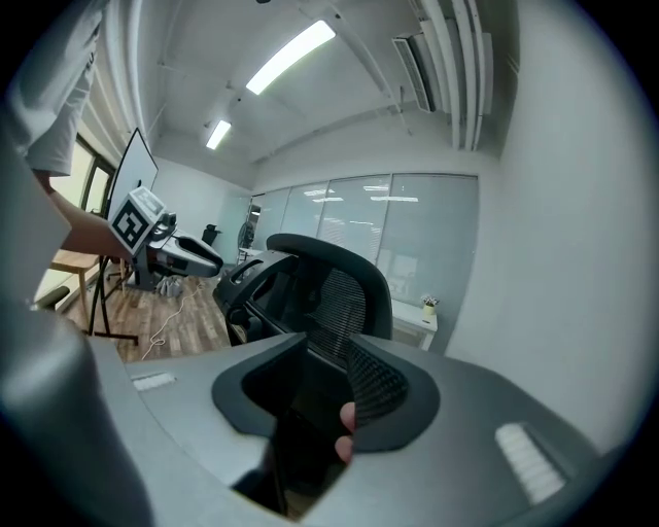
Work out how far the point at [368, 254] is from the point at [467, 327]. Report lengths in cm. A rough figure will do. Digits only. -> 148
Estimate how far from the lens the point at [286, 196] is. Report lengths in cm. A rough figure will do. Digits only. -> 331
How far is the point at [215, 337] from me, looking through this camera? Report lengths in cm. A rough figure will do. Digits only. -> 135
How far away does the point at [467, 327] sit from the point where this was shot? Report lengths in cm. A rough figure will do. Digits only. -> 123
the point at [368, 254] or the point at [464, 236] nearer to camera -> point at [464, 236]
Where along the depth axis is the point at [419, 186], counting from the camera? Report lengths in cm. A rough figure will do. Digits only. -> 172
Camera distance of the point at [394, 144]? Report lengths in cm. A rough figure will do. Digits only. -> 191
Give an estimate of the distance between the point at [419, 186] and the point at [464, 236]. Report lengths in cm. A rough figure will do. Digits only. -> 82
